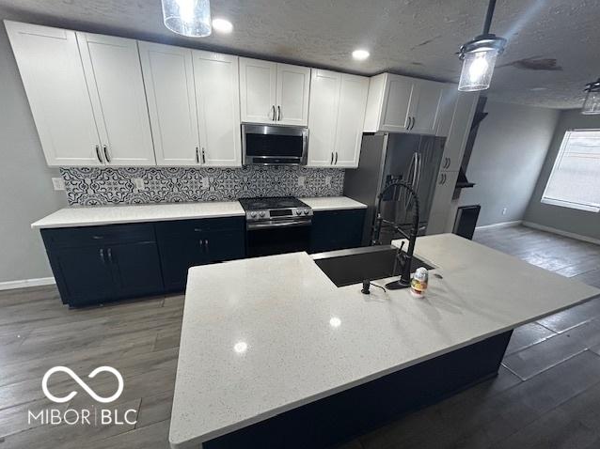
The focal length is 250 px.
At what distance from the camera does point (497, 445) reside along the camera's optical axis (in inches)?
56.0

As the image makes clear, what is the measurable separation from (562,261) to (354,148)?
12.8ft

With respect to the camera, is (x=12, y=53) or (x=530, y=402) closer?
(x=530, y=402)

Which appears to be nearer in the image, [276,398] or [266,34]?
[276,398]

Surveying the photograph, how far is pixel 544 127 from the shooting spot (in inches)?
197

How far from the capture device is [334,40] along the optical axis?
2.02m

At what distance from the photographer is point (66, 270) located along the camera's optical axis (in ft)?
7.22

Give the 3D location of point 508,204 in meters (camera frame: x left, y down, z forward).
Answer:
(-4.55, -0.44, 5.37)

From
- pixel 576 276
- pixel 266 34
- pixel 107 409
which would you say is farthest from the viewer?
pixel 576 276

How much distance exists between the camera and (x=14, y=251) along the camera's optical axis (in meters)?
2.54

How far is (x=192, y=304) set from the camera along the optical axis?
1.14 meters

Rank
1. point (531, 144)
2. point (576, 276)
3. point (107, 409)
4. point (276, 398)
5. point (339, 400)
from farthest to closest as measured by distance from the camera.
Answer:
1. point (531, 144)
2. point (576, 276)
3. point (107, 409)
4. point (339, 400)
5. point (276, 398)

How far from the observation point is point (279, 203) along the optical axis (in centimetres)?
296

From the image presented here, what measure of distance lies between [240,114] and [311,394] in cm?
256

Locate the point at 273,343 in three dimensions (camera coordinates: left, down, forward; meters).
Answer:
(0.10, 0.45, 0.94)

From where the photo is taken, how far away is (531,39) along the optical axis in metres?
1.82

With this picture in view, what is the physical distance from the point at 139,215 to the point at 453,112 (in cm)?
387

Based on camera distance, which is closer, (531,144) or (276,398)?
(276,398)

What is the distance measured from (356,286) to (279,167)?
2.22 m

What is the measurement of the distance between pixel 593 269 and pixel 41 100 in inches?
275

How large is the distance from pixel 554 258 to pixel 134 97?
6.16 meters

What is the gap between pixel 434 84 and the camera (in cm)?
297

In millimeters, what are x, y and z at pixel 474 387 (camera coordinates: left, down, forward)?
(-1248, 1167, 1761)
